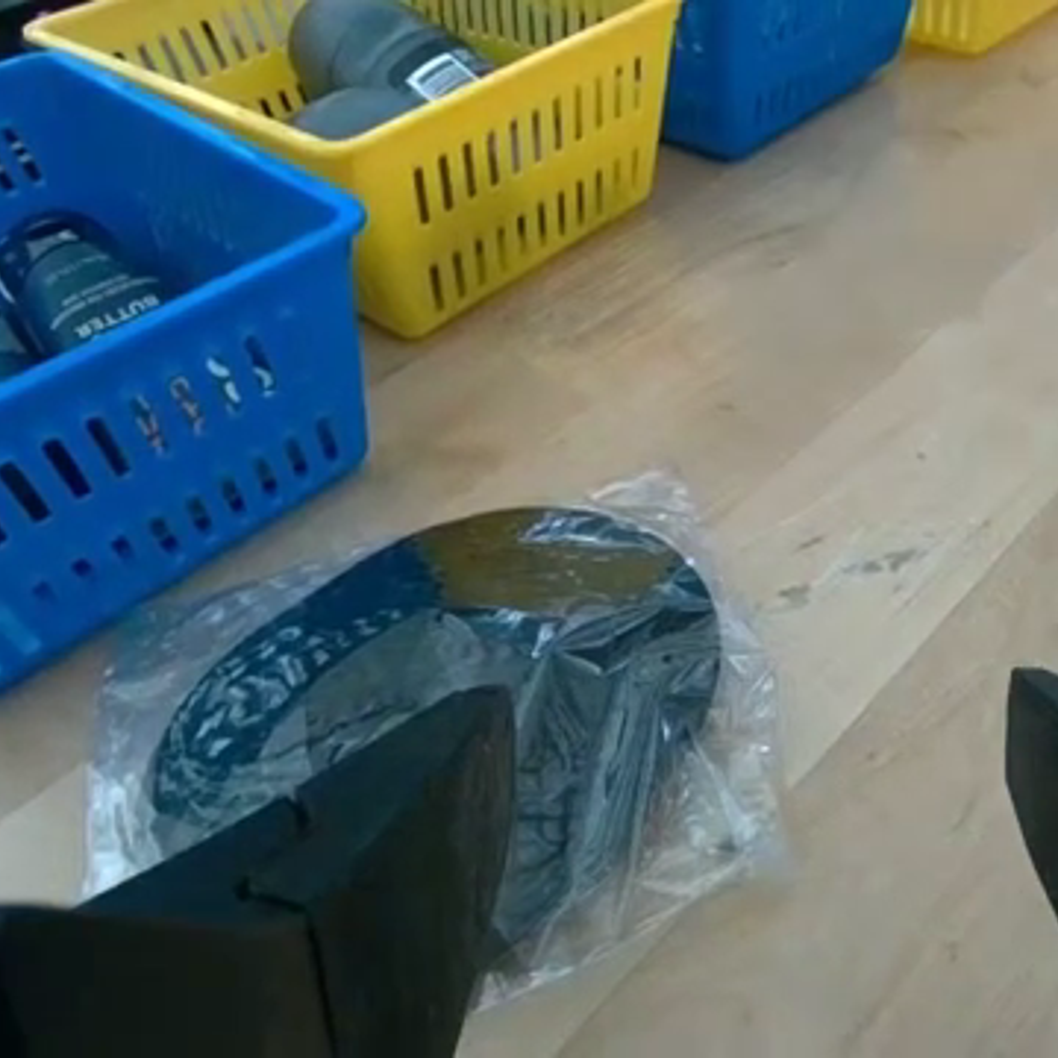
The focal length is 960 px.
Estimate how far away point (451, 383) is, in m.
0.22
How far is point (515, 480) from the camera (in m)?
0.20
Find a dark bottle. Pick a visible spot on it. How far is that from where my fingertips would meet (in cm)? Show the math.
Where the fingertips would meet: pixel (754, 707), depth ~ 11.0 cm
Dark bottle: pixel (80, 292), depth ~ 21.8 cm
Ahead = object depth - fingertip depth = 21.8 - 11.0 = 10.8 cm
Right of the fingertips ~ -14.5 cm
Down from the fingertips ~ -7.7 cm
Distance = sqrt(ahead**2 + right**2 + down**2) = sqrt(10.8**2 + (-14.5)**2 + (-7.7)**2) = 19.7 cm
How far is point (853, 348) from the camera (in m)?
0.22
